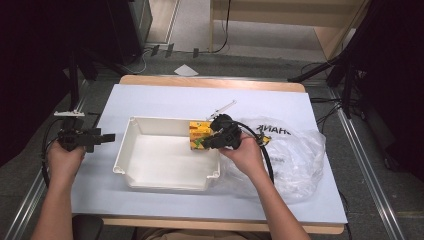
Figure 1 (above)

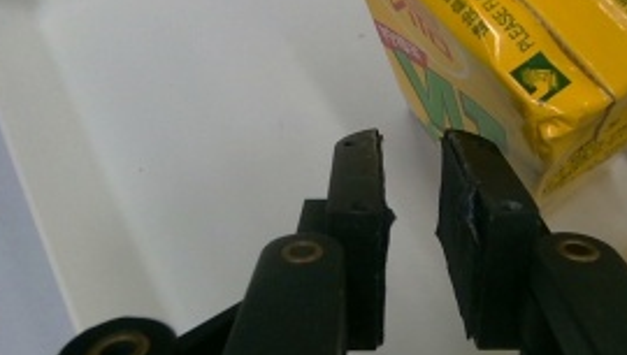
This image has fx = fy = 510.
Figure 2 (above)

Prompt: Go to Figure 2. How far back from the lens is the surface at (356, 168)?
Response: 3.6 in

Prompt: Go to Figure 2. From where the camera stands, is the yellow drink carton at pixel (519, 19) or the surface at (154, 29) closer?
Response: The yellow drink carton at pixel (519, 19)

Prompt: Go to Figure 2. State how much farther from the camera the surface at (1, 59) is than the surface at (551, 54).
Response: 6.4 in

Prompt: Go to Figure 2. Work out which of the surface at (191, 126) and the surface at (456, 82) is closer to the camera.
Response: The surface at (456, 82)

